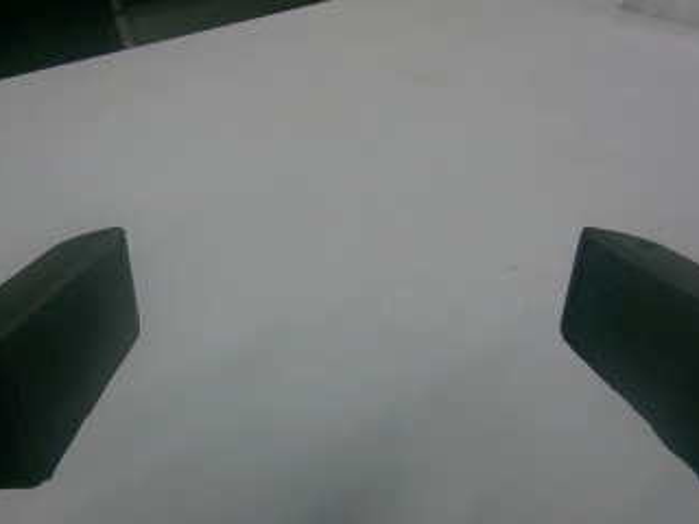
the point at <424, 380> depth - 158 mm
sensor-to-point at <647, 442> distance - 143 mm
the point at <610, 442> to the point at <204, 186> straight line - 204 mm
distance camera to the point at <206, 103> - 319 mm
camera range to the point at <403, 293> - 187 mm
depth diff the point at <204, 186> - the point at <210, 483> - 113 mm
the point at <403, 293> to the point at <424, 380> straight line - 40 mm
